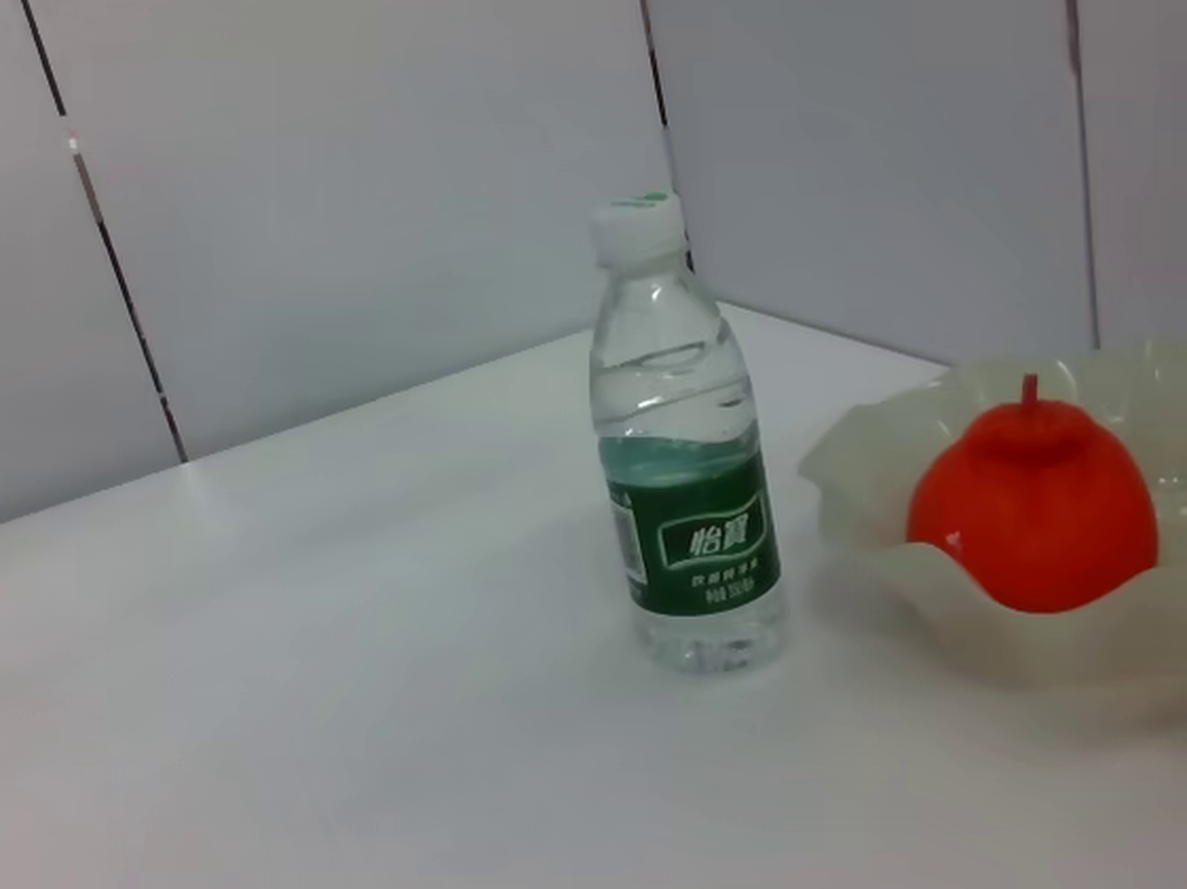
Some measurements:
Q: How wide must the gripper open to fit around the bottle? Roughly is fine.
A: 6cm
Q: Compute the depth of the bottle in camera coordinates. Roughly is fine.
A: 46cm
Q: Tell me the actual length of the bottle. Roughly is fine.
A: 18cm
